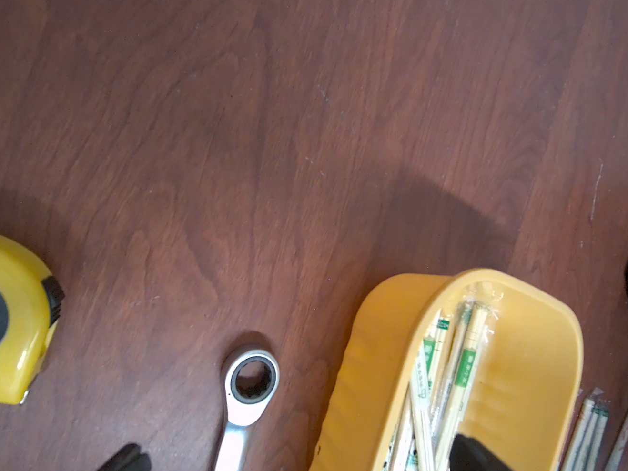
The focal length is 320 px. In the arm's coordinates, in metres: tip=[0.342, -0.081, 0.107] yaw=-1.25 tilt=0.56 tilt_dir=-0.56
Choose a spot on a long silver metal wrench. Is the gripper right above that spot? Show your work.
Long silver metal wrench: pixel (251, 376)
Going straight down, the gripper lands at: (232, 341)
Error right in the picture ≈ 0.010 m
Error up in the picture ≈ -0.020 m
Picture right, in the arm's axes = (cos(yaw), sin(yaw)) = (cos(-1.25), sin(-1.25)) = (0.315, -0.949)
Picture up, in the arm's axes = (-sin(yaw), cos(yaw)) = (0.949, 0.315)
Move = error right × picture right + error up × picture up = 0.010 × (0.315, -0.949) + (-0.020) × (0.949, 0.315) = (-0.016, -0.016) m
Goal = tip + move = (0.342, -0.081) + (-0.016, -0.016) = (0.326, -0.097) m
Distance to move = √((-0.016)² + (-0.016)²) = 0.023 m
Lined up (within 0.02 m)? 0.023 ≥ 0.02, so no
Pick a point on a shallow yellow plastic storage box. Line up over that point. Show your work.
Shallow yellow plastic storage box: pixel (524, 394)
Going straight down, the gripper lands at: (232, 341)
Error right in the picture ≈ 0.207 m
Error up in the picture ≈ -0.059 m
Picture right, in the arm's axes = (cos(yaw), sin(yaw)) = (cos(-1.25), sin(-1.25)) = (0.315, -0.949)
Picture up, in the arm's axes = (-sin(yaw), cos(yaw)) = (0.949, 0.315)
Move = error right × picture right + error up × picture up = 0.207 × (0.315, -0.949) + (-0.059) × (0.949, 0.315) = (0.009, -0.215) m
Goal = tip + move = (0.342, -0.081) + (0.009, -0.215) = (0.351, -0.296) m
Distance to move = √(0.009² + (-0.215)²) = 0.215 m
Lined up already (within 0.02 m)? 0.215 ≥ 0.02, so no
